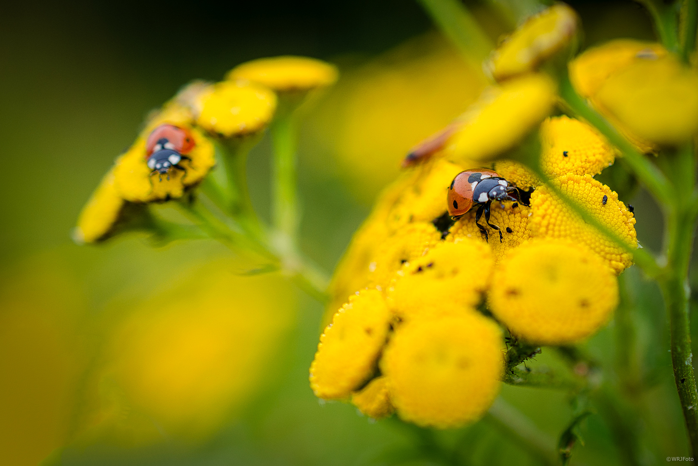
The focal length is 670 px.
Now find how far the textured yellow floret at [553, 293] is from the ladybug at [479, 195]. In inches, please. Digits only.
0.5

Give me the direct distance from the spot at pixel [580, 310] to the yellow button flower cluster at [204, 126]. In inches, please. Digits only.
1.9

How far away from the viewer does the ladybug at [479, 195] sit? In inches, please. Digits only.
2.3

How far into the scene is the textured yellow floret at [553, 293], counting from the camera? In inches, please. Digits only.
2.1

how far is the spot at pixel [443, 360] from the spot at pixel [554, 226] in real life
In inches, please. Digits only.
0.6

